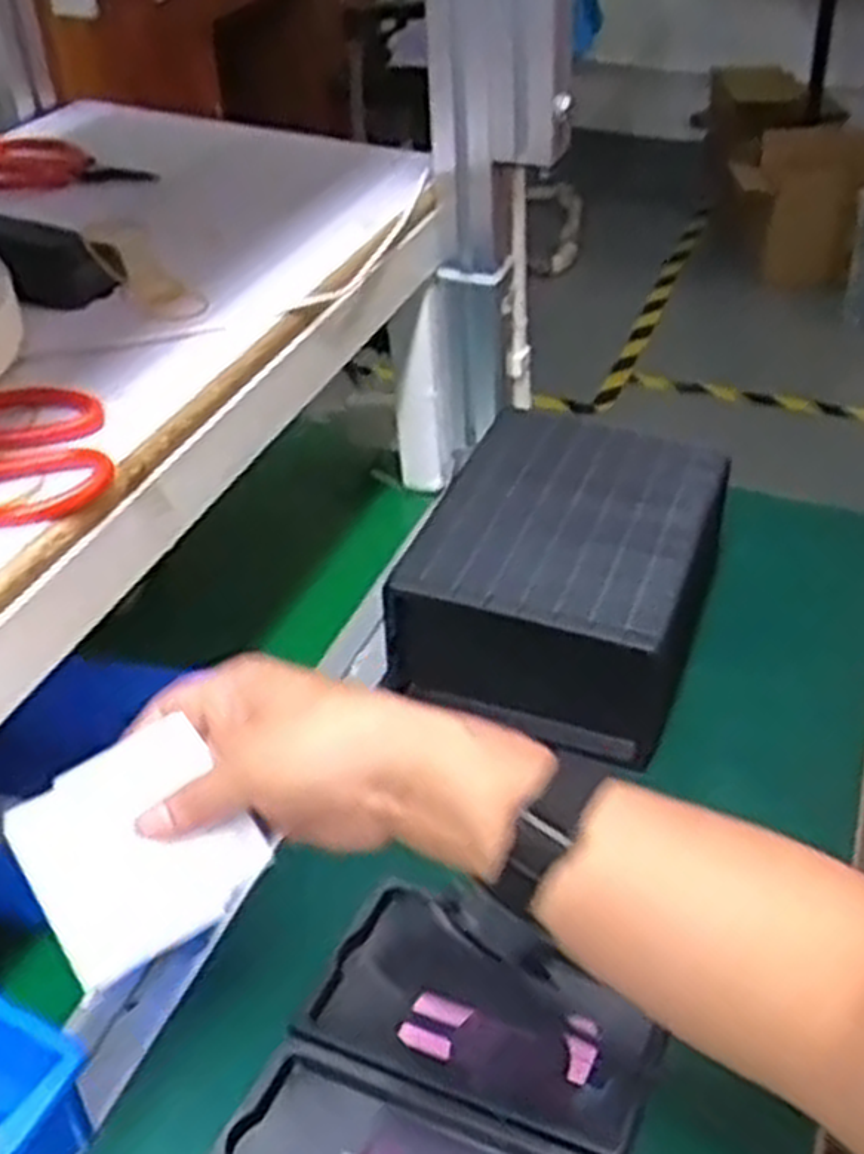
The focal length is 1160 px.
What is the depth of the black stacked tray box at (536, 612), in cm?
73.5
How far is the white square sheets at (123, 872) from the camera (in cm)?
45.1
